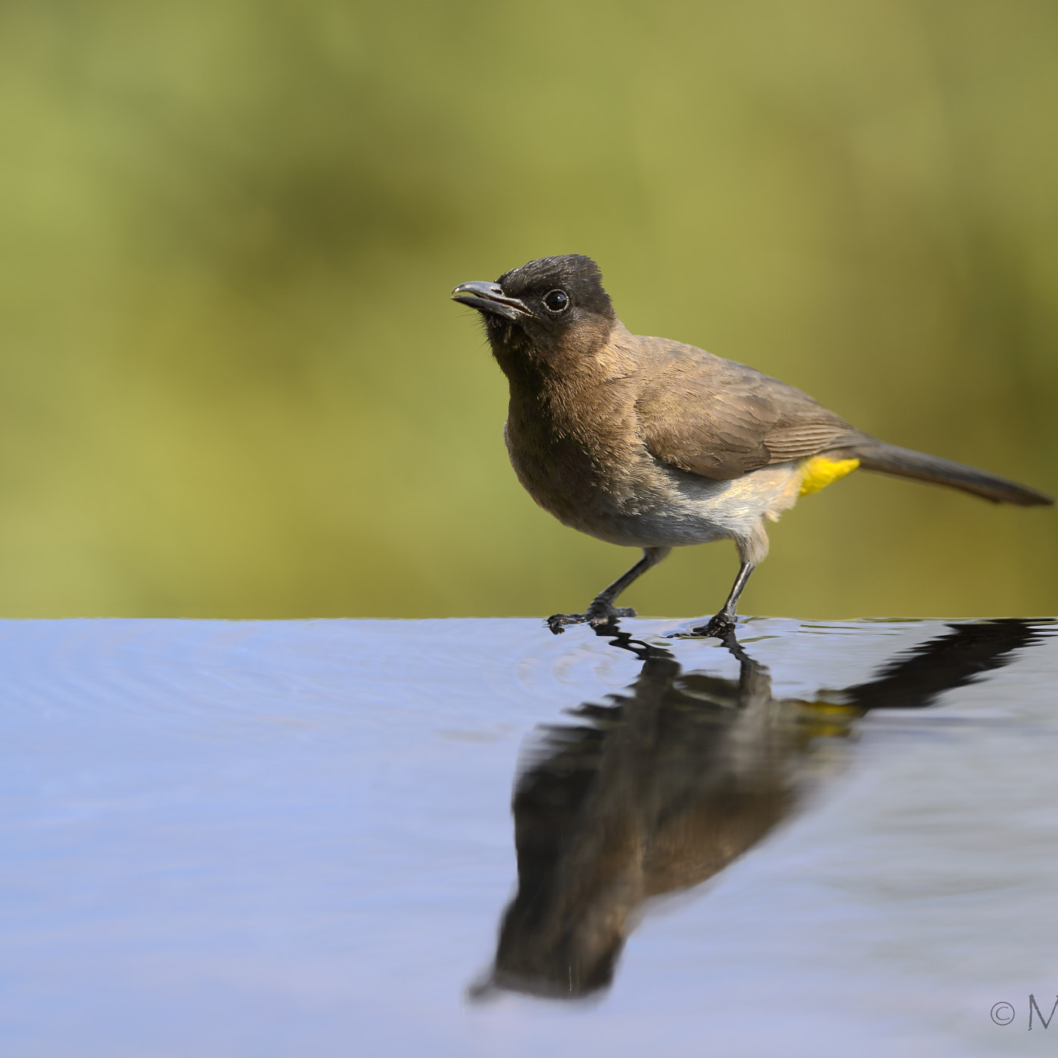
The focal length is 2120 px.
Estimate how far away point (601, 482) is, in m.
0.606
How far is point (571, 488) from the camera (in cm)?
61.0
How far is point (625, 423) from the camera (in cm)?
61.2
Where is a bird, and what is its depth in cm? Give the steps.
Pixel: (667, 431)
Edge pixels: (452, 297), (1052, 502)
Size in pixels = √((1052 - 452)² + (502 - 297)²) = 634 px
Actual size ≈ 18.5 cm
Depth = focal length × actual size / size in pixels = 2120 × 18.5 / 634 = 61.9 cm
